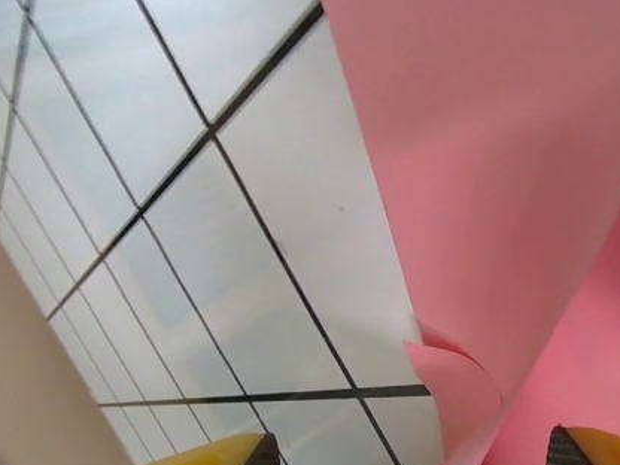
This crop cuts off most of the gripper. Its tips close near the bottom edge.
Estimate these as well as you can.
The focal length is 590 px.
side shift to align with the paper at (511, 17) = right by 0.017 m
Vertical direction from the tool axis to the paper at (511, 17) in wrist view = up
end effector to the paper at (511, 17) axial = 0.041 m
